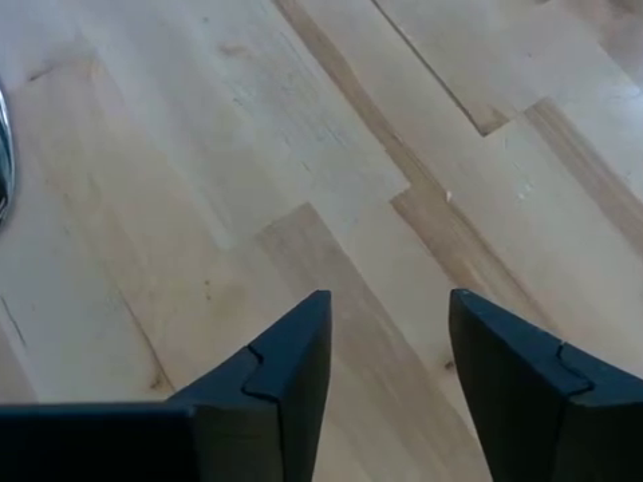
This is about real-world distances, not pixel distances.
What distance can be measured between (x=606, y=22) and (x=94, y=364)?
0.976 ft

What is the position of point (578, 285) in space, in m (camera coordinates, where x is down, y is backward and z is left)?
(0.020, -0.186, -0.115)

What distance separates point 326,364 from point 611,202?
0.173m

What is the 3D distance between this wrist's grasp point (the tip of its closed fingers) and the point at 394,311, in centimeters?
7.9

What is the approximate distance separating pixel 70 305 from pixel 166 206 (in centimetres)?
5.6

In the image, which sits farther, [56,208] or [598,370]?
[56,208]

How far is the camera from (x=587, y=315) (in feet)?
0.599

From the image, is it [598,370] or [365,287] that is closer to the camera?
[598,370]

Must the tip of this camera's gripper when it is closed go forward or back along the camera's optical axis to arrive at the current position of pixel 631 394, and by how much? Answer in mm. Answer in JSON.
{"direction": "back", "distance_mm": 51}

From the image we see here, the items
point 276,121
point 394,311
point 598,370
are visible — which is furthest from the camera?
point 276,121

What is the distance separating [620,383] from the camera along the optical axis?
0.195 ft

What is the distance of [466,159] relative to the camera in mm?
202

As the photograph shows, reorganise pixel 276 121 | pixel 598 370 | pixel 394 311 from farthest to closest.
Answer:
pixel 276 121 → pixel 394 311 → pixel 598 370

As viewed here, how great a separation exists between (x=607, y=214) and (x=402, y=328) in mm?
112

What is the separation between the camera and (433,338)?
0.182m

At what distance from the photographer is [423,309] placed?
0.185 meters

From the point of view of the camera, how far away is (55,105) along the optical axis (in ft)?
0.696

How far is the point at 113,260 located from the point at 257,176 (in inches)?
2.80

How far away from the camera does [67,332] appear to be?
186mm

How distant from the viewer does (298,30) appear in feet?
0.723

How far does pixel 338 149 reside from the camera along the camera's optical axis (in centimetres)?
20.4

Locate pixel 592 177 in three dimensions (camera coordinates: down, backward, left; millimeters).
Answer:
(-31, -198, -130)

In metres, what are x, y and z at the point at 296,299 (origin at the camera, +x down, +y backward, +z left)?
(0.025, -0.187, 0.010)

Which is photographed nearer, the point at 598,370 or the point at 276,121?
the point at 598,370

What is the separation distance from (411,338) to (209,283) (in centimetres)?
8.9

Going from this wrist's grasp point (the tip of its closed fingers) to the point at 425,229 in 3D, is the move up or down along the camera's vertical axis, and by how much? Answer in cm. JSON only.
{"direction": "up", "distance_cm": 2.3}

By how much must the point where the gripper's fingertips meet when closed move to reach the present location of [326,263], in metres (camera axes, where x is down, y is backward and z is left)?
(-0.009, -0.083, 0.018)
